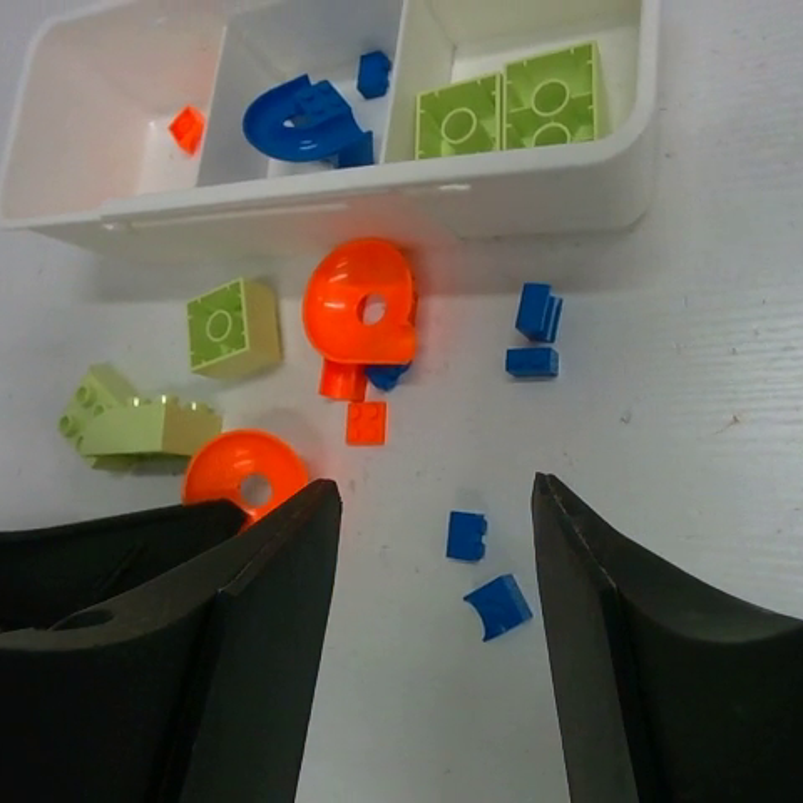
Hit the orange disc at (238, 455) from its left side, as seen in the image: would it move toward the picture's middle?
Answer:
yes
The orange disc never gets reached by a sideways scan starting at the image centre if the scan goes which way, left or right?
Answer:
right
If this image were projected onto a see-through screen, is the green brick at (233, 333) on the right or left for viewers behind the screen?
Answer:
right
